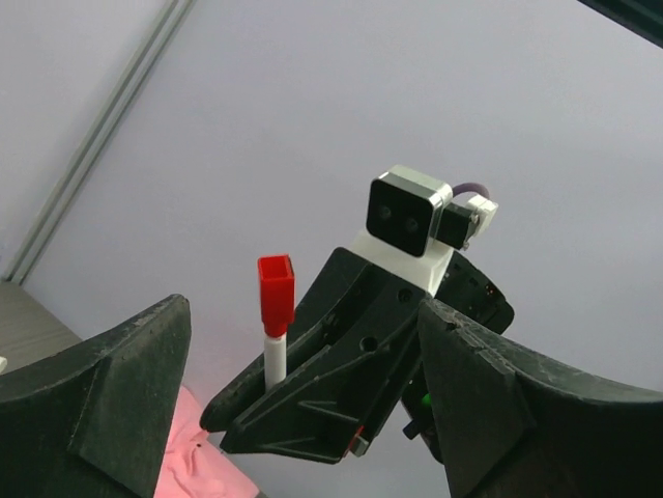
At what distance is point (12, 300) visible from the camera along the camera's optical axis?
2.453 ft

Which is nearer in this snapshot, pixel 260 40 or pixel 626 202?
pixel 626 202

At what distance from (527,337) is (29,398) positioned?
0.746 m

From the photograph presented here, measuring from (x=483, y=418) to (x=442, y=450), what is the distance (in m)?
0.034

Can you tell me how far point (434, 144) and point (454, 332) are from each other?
648mm

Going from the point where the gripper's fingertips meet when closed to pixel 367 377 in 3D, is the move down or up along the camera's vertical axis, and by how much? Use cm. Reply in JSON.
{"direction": "down", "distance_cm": 4.6}

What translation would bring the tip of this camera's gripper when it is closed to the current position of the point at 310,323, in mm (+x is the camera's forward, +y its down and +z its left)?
(78, 19, 1)

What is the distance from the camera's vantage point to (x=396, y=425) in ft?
2.441

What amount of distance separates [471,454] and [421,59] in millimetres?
715

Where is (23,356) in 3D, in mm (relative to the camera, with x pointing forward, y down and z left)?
(654, 164, 470)

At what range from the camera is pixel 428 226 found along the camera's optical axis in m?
0.249

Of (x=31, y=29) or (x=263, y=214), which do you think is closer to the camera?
(x=31, y=29)

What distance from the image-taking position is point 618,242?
27.12 inches

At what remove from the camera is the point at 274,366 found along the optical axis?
0.599ft

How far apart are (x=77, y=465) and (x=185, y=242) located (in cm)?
74.2

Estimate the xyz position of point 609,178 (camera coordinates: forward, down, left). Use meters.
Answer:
(0.687, -0.105, -0.417)

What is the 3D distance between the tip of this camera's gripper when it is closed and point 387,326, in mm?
85

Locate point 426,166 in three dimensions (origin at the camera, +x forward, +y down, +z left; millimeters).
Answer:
(724, -132, -151)

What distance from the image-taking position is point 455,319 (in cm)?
12.1

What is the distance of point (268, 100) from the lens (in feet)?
2.474

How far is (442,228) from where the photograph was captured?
0.832 feet

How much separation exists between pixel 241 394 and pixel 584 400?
0.485 ft

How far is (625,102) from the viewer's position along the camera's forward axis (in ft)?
2.232

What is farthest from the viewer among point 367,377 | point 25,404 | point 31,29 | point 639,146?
point 639,146

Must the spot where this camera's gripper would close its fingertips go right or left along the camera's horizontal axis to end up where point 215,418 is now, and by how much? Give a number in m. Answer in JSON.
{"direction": "left", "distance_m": 0.038}

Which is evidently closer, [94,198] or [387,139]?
[387,139]

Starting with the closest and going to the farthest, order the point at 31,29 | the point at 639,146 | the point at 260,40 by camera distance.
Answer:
the point at 31,29
the point at 639,146
the point at 260,40
